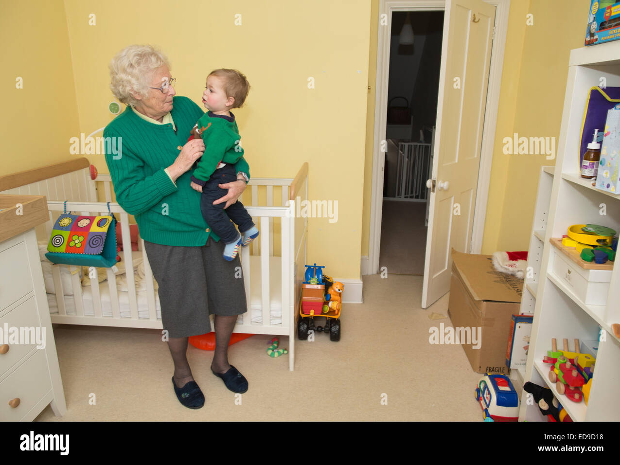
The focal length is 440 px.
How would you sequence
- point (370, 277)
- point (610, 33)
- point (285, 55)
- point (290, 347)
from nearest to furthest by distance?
1. point (610, 33)
2. point (290, 347)
3. point (285, 55)
4. point (370, 277)

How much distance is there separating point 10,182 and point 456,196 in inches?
99.1

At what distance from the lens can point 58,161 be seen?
2602 millimetres

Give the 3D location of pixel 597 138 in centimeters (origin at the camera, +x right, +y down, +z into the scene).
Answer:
(91, -30, 139)

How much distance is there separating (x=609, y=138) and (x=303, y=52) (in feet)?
5.68

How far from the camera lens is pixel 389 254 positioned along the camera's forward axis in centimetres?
380

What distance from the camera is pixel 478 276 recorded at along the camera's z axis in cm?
235

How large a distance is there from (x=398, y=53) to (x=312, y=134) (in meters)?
4.51

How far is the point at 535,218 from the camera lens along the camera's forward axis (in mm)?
1946

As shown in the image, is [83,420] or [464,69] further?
[464,69]

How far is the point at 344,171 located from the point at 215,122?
47.2 inches

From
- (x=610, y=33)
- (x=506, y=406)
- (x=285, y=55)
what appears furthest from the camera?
(x=285, y=55)

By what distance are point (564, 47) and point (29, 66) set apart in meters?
2.80

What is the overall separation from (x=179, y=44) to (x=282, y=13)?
0.62 m

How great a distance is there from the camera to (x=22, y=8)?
227 centimetres

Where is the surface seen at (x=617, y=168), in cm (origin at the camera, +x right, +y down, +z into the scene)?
(84, -18, 121)

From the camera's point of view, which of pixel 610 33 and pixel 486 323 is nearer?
pixel 610 33

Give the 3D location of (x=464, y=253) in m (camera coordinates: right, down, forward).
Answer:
(1.03, 0.14, 2.93)

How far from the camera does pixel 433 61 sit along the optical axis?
597 centimetres

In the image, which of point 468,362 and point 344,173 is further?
point 344,173

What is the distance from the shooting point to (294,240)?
6.75 feet

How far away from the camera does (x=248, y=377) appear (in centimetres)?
214

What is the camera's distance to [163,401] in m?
1.96
